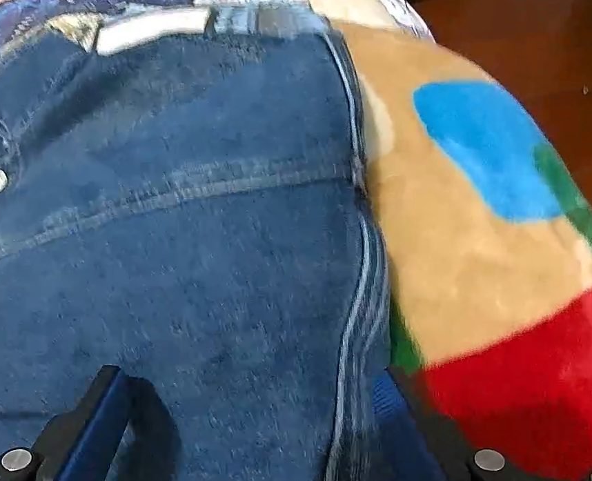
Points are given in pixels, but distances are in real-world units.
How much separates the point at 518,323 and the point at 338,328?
3.02 inches

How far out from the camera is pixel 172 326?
12.6 centimetres

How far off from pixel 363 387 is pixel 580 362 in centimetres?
9.2

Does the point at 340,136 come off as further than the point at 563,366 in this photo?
Yes

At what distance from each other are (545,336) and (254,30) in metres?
0.23

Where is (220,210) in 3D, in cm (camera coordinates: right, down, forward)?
(-2.7, -1.1, 15.0)

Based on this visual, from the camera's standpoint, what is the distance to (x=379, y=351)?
0.13m

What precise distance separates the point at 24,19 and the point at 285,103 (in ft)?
1.69

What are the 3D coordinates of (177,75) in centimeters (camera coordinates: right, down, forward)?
(-6.2, -9.1, 21.4)

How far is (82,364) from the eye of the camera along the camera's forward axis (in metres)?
0.12

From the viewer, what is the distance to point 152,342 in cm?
12.3

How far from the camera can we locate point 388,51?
0.25 m

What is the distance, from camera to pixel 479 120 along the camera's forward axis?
0.22 m

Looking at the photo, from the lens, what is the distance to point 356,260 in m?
0.15

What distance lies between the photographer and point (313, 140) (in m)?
0.17

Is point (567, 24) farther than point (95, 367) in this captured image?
Yes

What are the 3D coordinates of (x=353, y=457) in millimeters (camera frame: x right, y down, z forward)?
(17, 60, 107)

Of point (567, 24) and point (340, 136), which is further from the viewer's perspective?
point (567, 24)

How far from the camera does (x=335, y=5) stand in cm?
43.0

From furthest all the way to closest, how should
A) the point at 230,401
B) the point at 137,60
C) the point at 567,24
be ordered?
1. the point at 567,24
2. the point at 137,60
3. the point at 230,401

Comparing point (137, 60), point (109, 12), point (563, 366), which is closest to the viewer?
point (563, 366)

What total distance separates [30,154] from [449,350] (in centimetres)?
27.0

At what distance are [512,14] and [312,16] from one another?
1.23 metres
